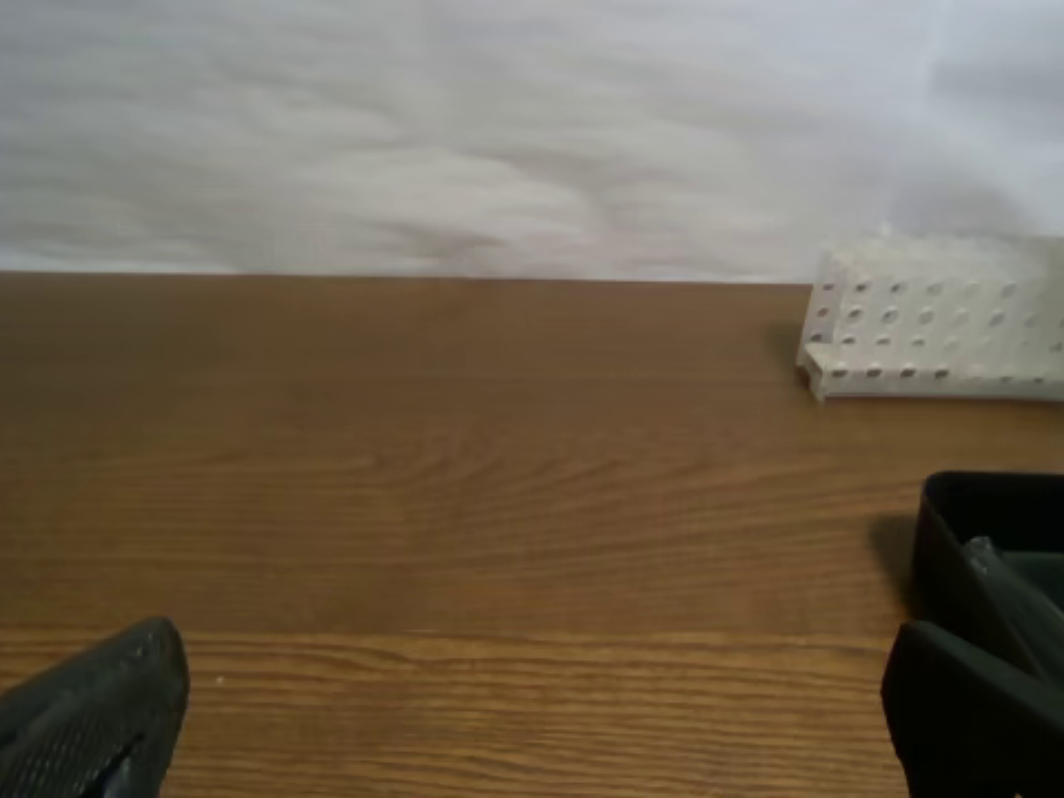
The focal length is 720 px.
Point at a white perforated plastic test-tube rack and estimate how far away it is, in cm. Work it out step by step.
Location: (976, 318)
Opposite edges: (971, 396), (974, 238)
Size in pixels = √((974 − 971)² + (396 − 238)²) = 158 px
Physical size ≈ 10.0 cm
Depth = focal length × physical size / size in pixels = 720 × 10.0 / 158 = 45.6 cm
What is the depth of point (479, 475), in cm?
39.9
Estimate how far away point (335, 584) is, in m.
0.329
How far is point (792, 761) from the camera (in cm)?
25.8
